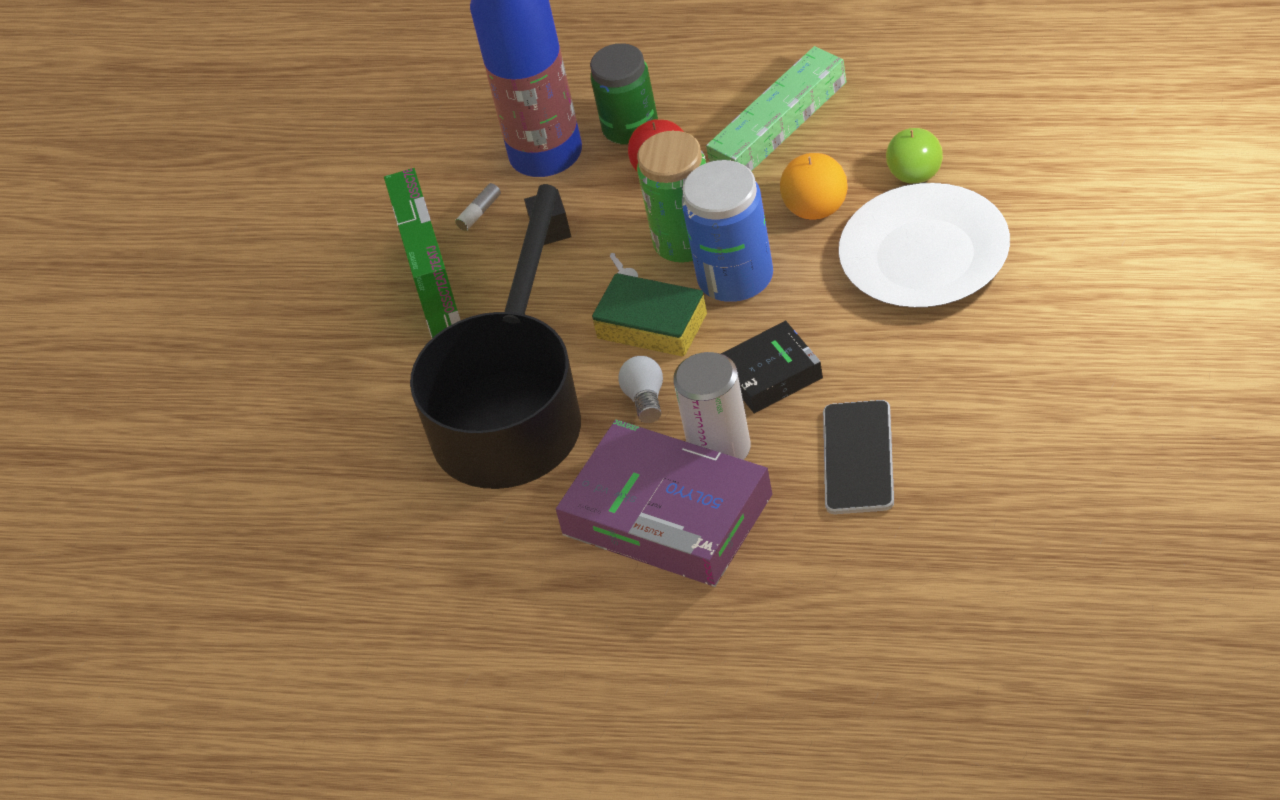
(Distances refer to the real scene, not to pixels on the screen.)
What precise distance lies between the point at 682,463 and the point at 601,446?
3.60 inches

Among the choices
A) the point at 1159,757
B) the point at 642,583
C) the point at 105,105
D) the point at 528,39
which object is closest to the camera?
the point at 1159,757

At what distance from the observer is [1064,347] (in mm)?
3052

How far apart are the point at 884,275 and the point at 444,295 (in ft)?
1.586

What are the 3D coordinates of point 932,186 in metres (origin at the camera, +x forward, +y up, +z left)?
(3.210, 0.238, -0.327)

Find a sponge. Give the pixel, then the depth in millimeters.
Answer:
(649, 314), 3123 millimeters

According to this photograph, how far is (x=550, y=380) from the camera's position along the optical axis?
3.127 m

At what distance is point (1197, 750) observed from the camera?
8.856 feet

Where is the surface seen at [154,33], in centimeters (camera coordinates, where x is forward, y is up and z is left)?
(362.3, 46.2, 61.2)

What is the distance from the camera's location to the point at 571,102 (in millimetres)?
3312

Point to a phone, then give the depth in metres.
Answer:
(858,457), 2.985 metres

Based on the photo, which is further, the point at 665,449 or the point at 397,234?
the point at 397,234

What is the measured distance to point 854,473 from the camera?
2971 mm

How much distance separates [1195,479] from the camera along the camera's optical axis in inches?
114.55

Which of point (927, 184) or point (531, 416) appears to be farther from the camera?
point (927, 184)

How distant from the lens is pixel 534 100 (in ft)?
10.679

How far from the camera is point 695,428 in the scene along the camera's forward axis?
2.962m

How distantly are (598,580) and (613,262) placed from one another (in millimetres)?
449

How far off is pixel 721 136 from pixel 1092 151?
1.378ft
